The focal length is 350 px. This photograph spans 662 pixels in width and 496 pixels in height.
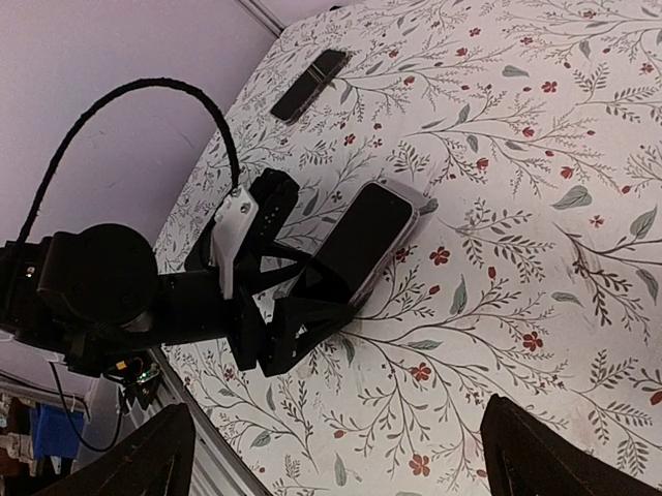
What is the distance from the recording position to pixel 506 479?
0.254 feet

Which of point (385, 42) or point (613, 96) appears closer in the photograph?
point (613, 96)

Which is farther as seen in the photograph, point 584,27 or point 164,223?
point 164,223

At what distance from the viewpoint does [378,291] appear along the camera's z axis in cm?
30.8

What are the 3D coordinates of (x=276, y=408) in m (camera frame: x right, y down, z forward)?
(-0.056, 0.161, 0.323)

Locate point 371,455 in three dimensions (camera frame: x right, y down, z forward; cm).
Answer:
(3.2, 16.8, 24.9)

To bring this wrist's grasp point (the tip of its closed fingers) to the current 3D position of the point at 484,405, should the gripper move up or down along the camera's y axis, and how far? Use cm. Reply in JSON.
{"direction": "down", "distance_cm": 6.0}

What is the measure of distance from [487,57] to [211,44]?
0.617 m

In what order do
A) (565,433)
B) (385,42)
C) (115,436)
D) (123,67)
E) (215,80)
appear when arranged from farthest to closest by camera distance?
(215,80), (123,67), (115,436), (385,42), (565,433)

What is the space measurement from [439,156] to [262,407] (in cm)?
30.8

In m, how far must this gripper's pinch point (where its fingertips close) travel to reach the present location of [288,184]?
0.170

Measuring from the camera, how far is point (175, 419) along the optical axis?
3.48 inches

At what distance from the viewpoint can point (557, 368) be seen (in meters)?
0.195

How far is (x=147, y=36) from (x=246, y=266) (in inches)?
24.93

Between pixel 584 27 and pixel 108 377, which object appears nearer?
pixel 584 27

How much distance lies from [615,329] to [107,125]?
0.811 meters

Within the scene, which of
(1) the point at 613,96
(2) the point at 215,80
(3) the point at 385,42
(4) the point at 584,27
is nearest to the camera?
(1) the point at 613,96

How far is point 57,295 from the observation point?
0.145 m

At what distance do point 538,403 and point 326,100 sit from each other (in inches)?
17.60

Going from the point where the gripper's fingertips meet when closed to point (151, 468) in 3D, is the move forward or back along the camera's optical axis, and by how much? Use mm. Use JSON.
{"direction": "back", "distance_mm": 22}

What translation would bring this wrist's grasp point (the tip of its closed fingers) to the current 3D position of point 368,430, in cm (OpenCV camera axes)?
(2.8, 9.7, 16.6)

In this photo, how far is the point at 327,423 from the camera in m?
0.284

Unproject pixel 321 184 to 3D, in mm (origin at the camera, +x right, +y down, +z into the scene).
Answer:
(-13, -73, 408)

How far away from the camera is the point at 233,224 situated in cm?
23.4

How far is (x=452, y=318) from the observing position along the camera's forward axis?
257mm

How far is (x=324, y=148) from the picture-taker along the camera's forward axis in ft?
1.419

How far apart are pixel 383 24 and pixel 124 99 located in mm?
516
